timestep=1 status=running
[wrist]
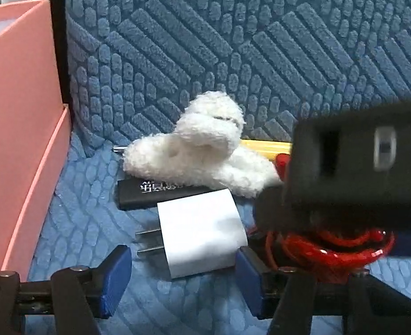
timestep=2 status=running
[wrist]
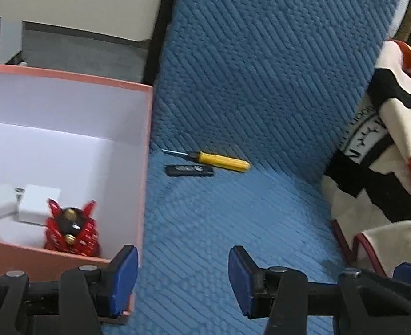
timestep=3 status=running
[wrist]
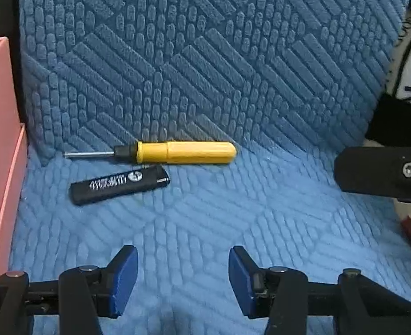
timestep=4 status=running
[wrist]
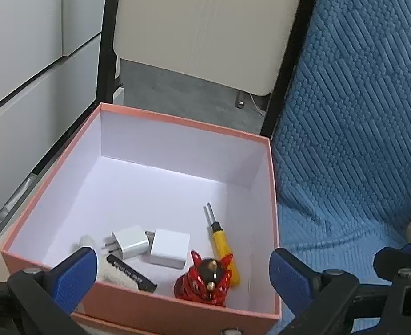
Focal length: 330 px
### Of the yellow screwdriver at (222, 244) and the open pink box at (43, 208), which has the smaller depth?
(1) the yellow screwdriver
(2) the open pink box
2

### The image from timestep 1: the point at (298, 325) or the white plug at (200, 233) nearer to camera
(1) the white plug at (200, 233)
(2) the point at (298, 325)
2

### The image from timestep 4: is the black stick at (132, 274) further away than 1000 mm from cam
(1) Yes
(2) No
2

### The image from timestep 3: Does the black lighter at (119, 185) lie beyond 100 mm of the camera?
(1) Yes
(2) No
1

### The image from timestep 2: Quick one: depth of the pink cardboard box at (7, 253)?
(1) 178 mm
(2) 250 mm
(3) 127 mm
2

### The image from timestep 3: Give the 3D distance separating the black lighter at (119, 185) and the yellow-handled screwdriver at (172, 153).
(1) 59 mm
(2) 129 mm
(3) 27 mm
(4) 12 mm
1

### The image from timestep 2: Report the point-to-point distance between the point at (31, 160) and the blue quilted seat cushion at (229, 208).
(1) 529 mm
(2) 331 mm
2

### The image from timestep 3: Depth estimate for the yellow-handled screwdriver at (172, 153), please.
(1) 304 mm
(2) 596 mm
1

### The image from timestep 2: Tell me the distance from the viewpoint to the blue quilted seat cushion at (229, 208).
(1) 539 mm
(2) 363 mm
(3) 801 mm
1

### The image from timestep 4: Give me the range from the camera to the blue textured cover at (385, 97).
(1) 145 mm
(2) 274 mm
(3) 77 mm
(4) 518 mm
4

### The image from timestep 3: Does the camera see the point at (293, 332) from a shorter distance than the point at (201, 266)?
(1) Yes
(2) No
1

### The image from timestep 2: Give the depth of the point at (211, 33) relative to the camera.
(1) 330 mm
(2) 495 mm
2

